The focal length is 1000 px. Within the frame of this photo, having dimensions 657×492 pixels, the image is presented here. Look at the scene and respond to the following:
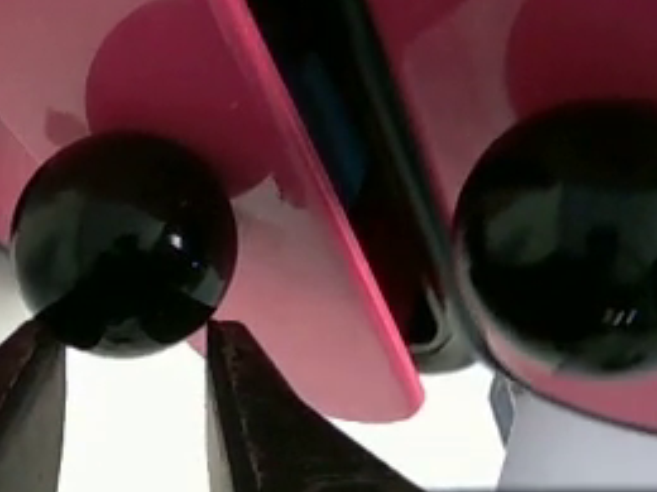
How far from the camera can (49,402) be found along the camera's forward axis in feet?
0.415

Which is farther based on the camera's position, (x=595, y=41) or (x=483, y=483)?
(x=483, y=483)

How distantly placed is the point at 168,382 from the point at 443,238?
196 mm

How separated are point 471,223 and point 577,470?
815 millimetres

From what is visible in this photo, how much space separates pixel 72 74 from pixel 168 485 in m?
0.243

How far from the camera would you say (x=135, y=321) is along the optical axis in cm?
12.8

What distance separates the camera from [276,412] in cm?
10.4

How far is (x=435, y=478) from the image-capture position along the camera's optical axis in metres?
0.665

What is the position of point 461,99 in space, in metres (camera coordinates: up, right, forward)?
(0.017, 0.015, 0.121)

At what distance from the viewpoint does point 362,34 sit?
4.54 inches

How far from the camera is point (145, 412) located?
12.64 inches

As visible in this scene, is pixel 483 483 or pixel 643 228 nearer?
pixel 643 228

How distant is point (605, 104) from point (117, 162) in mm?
57

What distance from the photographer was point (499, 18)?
0.107 meters

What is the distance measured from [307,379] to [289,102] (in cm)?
8.1

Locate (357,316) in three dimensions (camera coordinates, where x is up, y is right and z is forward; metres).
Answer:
(-0.011, 0.004, 0.161)

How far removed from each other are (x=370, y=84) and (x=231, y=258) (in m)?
0.030

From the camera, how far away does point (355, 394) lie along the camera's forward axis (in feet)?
0.626

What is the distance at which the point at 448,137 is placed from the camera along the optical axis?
0.423 ft

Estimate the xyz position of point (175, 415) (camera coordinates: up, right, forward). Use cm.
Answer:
(-5.8, -5.3, 33.9)
